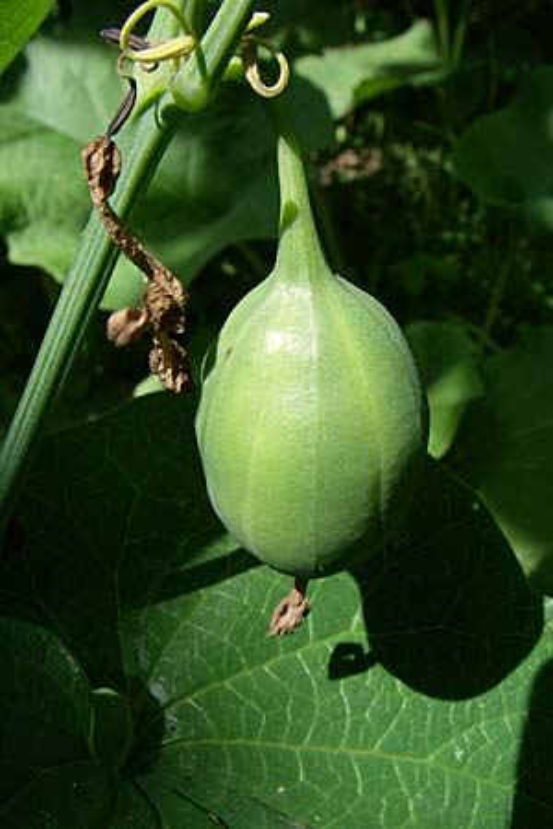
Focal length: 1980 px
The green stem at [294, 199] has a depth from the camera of 36.7 centimeters.
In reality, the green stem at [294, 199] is 0.5 centimeters wide.
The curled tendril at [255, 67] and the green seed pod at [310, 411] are 6.3 centimeters apart.
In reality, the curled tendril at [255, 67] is 0.8 centimeters wide.
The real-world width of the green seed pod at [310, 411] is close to 4.2 centimeters.
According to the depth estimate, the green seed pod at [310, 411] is 36.1 centimeters from the camera.
